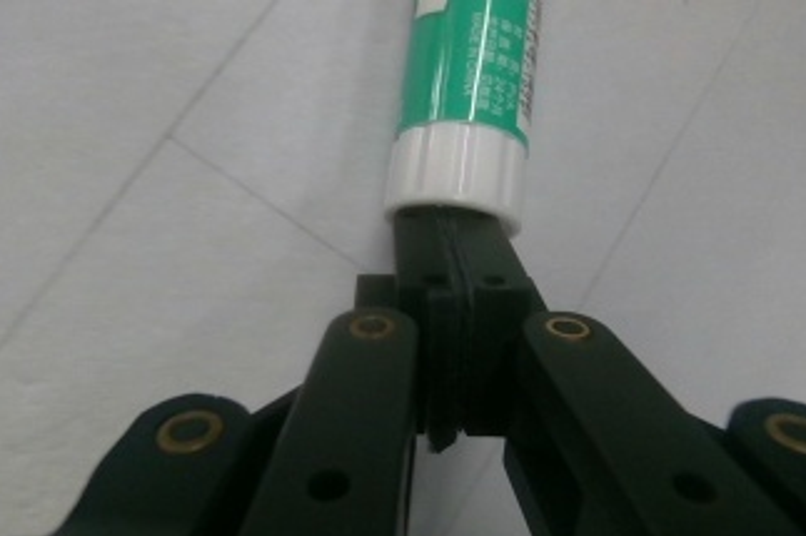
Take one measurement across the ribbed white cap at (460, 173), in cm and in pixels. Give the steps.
Real size: about 2.4 cm
Edges: (392, 164), (523, 182)
Size in the image = sqrt((523 - 392)^2 + (182 - 164)^2) = 132 px
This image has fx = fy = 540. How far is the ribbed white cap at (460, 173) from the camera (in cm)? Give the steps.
Depth = focal length * real size / size in the image = 540 * 2.4 / 132 = 9.8 cm
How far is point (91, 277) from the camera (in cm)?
10.5
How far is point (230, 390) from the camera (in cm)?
10.7
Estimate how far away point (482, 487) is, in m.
0.112
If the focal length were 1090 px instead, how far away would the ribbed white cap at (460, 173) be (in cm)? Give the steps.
Depth = focal length * real size / size in the image = 1090 * 2.4 / 132 = 19.8 cm
